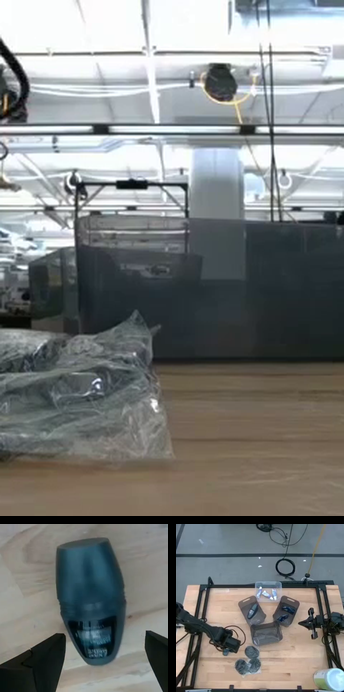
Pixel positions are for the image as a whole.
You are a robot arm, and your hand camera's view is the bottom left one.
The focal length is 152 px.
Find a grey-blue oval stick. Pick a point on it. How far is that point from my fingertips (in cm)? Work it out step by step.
Where the fingertips would meet: pixel (104, 635), depth ~ 11.0 cm
Grey-blue oval stick: pixel (92, 598), depth ~ 10.3 cm
Ahead = object depth - fingertip depth = 10.3 - 11.0 = -0.7 cm
Right of the fingertips ~ -0.9 cm
Down from the fingertips ~ -2.7 cm
Distance = sqrt(ahead**2 + right**2 + down**2) = sqrt((-0.7)**2 + (-0.9)**2 + (-2.7)**2) = 2.9 cm
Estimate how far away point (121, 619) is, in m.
0.122
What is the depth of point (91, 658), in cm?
12.4
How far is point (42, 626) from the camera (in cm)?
16.8
